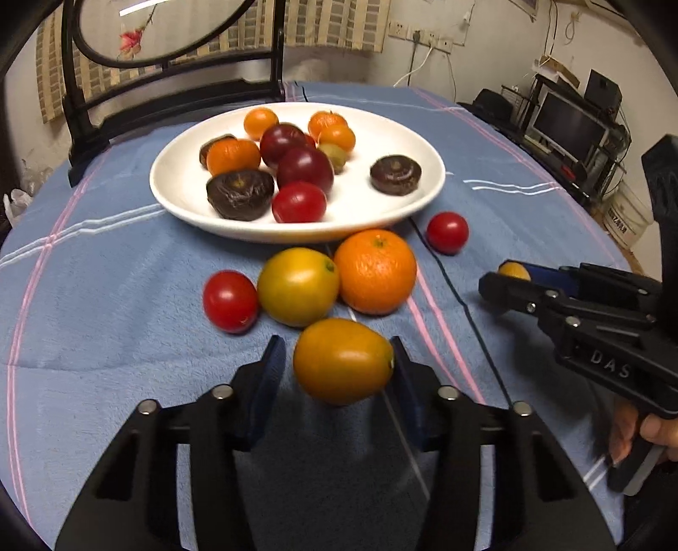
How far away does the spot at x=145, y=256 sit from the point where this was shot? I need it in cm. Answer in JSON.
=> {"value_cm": 15.0}
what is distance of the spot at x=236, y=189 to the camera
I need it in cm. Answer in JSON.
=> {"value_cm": 15.4}
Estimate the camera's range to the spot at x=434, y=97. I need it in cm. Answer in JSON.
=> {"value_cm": 52.5}
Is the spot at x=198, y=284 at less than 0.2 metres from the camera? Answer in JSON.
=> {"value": true}
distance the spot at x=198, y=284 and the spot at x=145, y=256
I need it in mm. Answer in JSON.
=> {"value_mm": 58}
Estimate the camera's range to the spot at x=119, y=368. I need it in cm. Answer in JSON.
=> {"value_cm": 10.1}
